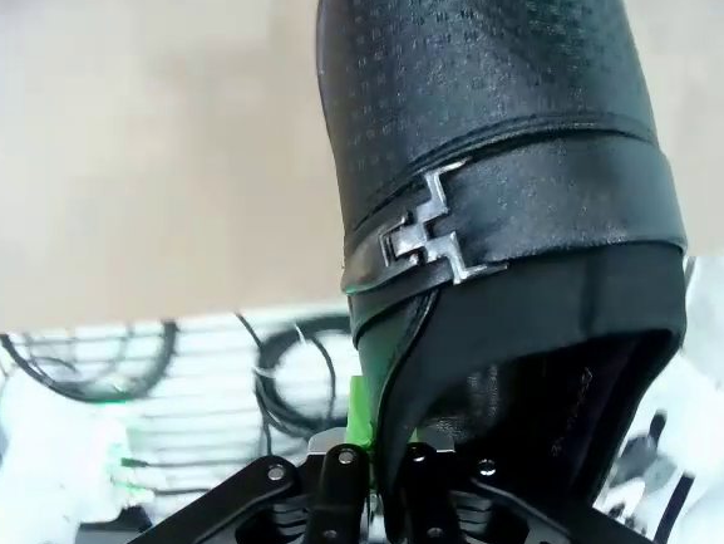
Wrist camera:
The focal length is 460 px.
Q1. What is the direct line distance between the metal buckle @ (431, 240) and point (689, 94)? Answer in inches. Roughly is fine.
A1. 16 inches

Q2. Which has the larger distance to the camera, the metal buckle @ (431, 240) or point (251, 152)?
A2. point (251, 152)

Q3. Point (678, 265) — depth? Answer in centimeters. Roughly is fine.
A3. 8 centimeters

